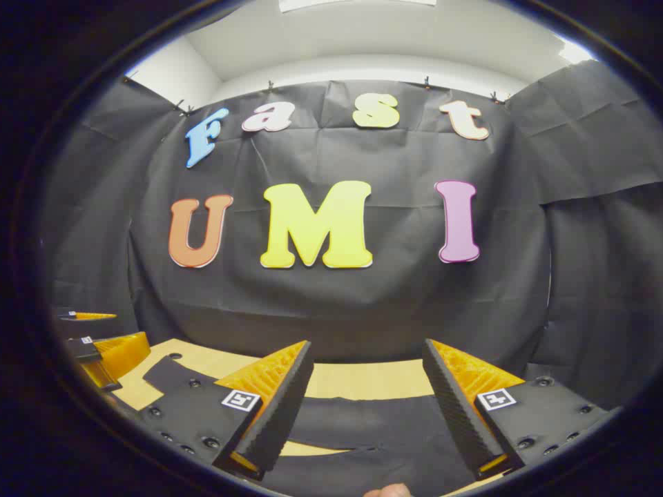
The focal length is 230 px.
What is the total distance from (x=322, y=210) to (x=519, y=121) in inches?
57.88

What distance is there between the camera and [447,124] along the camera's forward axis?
950 millimetres

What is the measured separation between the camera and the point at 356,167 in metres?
0.956

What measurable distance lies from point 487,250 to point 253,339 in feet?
3.695

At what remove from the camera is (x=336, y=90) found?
1.044 m

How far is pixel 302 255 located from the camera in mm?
893

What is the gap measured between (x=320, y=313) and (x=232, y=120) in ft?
4.336

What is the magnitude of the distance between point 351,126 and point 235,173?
63.8 cm

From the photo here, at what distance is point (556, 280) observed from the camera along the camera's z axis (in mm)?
683

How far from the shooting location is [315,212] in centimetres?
93.2

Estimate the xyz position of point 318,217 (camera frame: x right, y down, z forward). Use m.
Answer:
(-0.058, -0.147, 0.915)

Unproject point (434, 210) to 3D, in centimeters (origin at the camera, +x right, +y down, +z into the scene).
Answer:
(44.6, -19.5, 88.6)

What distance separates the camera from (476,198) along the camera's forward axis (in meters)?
0.862

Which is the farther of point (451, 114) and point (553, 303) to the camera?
point (451, 114)

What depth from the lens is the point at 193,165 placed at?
3.274 feet

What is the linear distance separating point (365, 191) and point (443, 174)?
0.395 m

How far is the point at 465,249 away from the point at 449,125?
0.822m

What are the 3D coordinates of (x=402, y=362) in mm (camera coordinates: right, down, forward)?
(286, 557, 808)

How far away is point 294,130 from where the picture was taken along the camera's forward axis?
999 millimetres
